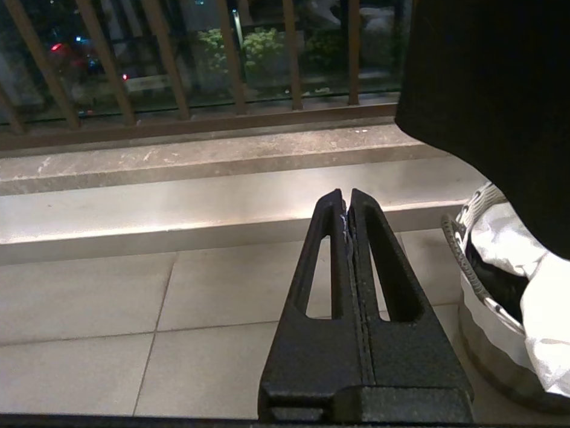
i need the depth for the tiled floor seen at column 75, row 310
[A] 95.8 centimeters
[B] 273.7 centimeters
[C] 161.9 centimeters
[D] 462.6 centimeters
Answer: [A] 95.8 centimeters
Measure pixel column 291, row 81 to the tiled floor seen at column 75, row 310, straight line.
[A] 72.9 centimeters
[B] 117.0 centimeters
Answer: [A] 72.9 centimeters
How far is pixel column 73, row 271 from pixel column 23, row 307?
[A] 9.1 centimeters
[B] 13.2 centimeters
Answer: [B] 13.2 centimeters
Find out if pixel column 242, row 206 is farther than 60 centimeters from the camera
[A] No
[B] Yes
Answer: [B] Yes
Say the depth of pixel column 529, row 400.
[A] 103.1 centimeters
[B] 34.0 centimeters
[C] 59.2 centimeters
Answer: [C] 59.2 centimeters
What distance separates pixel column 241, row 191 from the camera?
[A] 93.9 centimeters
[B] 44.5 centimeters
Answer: [A] 93.9 centimeters
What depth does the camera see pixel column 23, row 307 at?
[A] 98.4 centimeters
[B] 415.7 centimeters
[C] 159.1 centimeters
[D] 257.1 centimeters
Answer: [A] 98.4 centimeters
